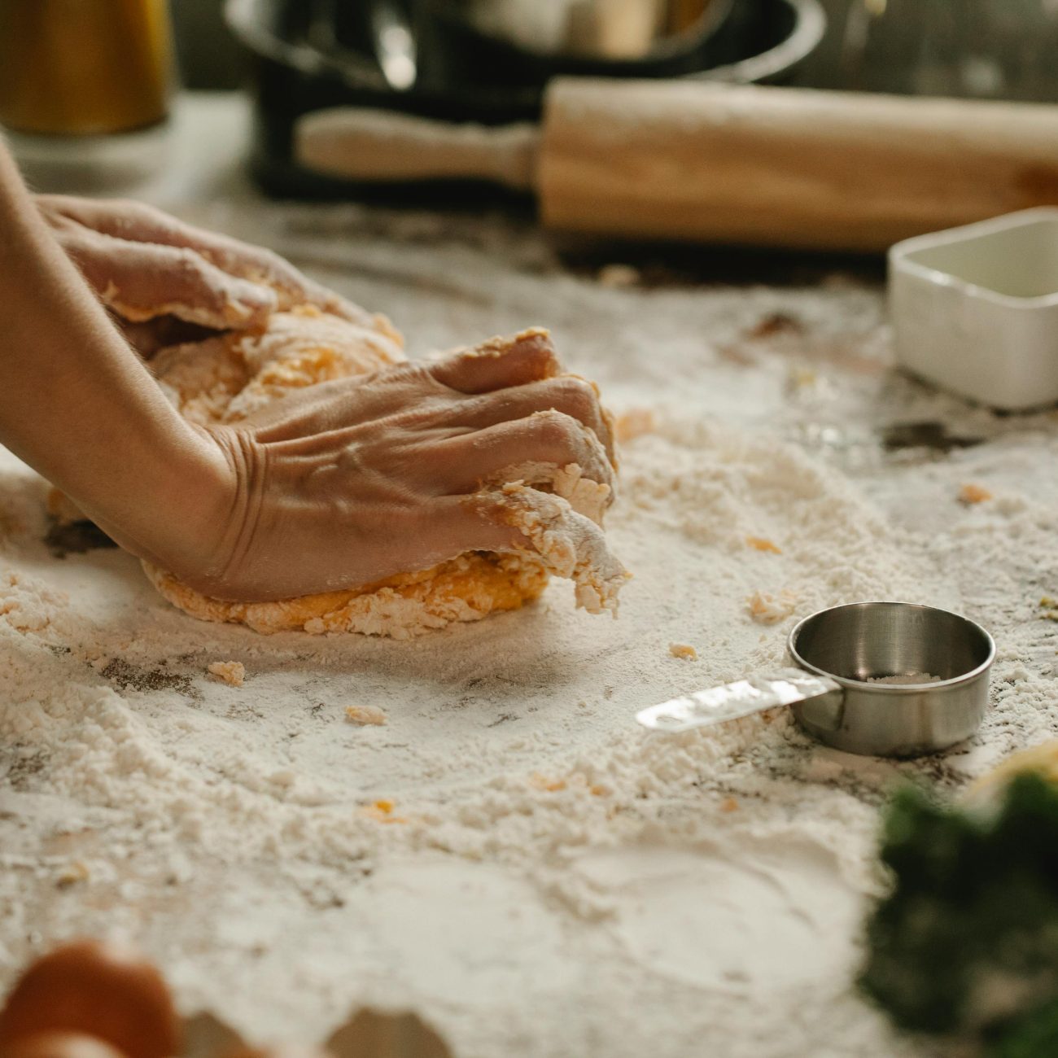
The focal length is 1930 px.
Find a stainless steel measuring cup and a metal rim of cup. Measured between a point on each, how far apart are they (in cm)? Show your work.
Stainless steel measuring cup: pixel (855, 688), depth: about 61.4 cm
Metal rim of cup: pixel (892, 686), depth: about 61.4 cm
Gap in the image plane: about 1.2 cm
Depth gap = 61.4 - 61.4 = 0.0 cm
Straight-line distance = sqrt(gap in the image plane^2 + depth gap^2) = sqrt(1.2^2 + 0.0^2) = 1.2 cm
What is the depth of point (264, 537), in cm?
68.2
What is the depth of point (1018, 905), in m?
0.488
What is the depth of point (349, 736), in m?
0.643
